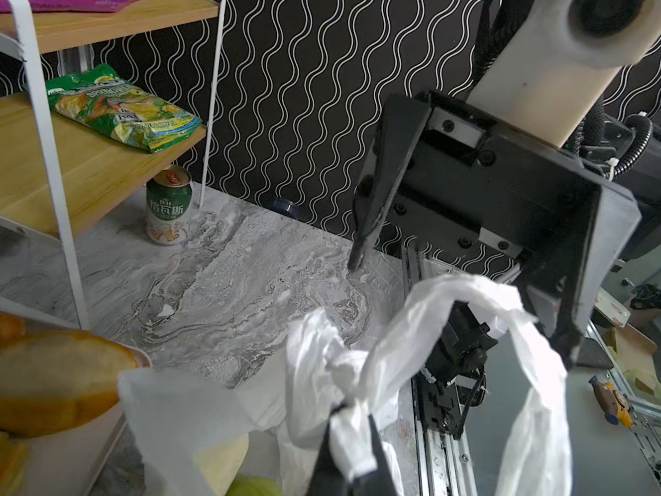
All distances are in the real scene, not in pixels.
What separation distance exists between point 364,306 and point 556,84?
53.1cm

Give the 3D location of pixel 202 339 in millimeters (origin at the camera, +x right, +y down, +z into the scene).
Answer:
(-179, 120, 493)

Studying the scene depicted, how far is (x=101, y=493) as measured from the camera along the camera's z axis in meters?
0.35

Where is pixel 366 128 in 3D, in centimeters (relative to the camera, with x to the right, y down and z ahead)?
(7.2, -21.9, 64.4)

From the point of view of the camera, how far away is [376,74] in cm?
58.2

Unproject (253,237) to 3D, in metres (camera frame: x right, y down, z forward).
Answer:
(-0.148, -0.020, 0.662)

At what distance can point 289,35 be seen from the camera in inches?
22.42

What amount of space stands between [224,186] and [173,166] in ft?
0.80

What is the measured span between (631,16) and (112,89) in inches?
22.45

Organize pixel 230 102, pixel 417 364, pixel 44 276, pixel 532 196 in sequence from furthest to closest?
pixel 230 102 > pixel 44 276 > pixel 532 196 > pixel 417 364

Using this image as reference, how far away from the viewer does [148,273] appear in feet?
1.76

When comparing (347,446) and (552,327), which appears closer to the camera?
(347,446)

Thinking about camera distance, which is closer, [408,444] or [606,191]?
[606,191]

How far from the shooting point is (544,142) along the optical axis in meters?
0.15

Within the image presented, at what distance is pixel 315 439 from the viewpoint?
4.79 inches

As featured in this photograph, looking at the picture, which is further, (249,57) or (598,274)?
(249,57)

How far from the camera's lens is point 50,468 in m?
0.35

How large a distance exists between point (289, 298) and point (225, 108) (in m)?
0.37

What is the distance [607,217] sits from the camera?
0.424ft

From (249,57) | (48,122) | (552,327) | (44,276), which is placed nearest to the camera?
(552,327)

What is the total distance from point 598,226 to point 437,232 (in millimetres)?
74

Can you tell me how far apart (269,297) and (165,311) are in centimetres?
15.4

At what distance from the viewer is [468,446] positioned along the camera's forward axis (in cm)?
51.5
